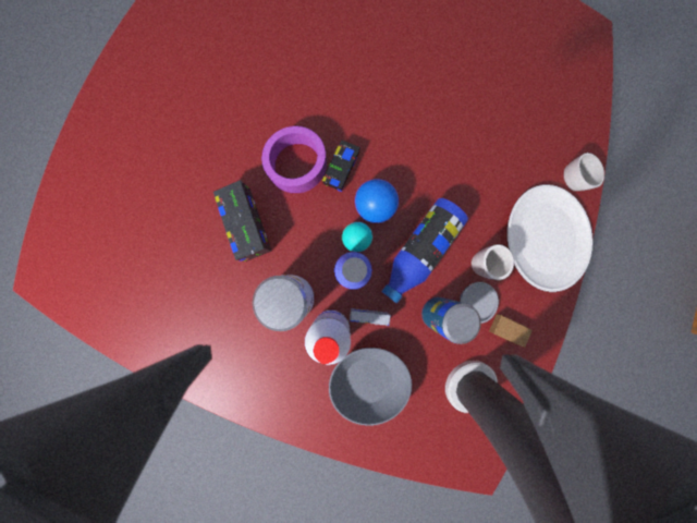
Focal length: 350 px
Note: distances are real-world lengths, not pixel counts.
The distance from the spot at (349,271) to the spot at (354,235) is 11.5 centimeters.
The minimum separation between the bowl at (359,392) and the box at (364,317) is 3.7 centimeters.
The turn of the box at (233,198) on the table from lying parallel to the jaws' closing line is 67°.
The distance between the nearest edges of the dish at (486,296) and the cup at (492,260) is 1.0 centimeters.
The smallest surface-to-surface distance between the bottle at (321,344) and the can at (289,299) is 1.4 centimeters.
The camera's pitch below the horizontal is 88°.
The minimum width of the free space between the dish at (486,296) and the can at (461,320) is 1.3 centimeters.
